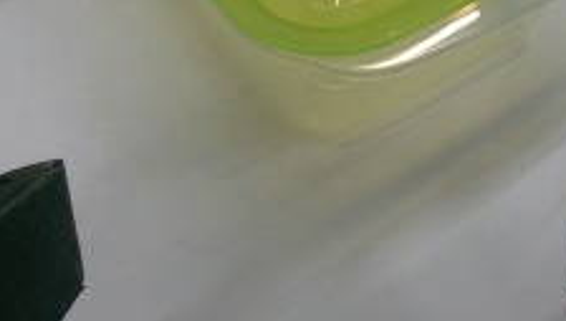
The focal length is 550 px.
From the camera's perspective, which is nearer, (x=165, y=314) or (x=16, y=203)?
(x=16, y=203)

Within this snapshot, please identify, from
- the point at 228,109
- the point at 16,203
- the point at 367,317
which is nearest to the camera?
the point at 16,203

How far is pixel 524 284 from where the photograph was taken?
127mm

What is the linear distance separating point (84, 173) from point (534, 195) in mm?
118

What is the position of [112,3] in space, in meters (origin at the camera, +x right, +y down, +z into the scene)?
(-0.055, -0.050, 0.181)

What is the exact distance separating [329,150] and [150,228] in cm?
5.1

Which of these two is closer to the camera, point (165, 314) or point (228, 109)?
point (165, 314)

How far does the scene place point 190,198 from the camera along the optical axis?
14.2 centimetres

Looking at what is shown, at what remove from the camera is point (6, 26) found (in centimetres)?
17.7

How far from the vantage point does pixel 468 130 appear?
0.494ft

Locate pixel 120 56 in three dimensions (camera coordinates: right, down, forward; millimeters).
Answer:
(-49, -31, 168)

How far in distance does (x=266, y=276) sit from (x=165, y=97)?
0.06 m

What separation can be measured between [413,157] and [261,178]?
4.1 centimetres

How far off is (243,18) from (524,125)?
8.6 centimetres

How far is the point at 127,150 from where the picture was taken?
0.15 metres

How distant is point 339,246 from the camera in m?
0.13

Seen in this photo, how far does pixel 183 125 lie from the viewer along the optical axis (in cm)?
15.5

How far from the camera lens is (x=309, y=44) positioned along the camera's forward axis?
0.358ft

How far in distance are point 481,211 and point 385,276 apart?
0.101 ft

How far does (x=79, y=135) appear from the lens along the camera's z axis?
15.4 centimetres

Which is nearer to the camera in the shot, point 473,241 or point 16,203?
point 16,203

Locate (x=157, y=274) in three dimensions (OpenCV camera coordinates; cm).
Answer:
(-3.0, 2.8, 13.1)

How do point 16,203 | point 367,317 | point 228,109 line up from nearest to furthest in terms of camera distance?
point 16,203 → point 367,317 → point 228,109
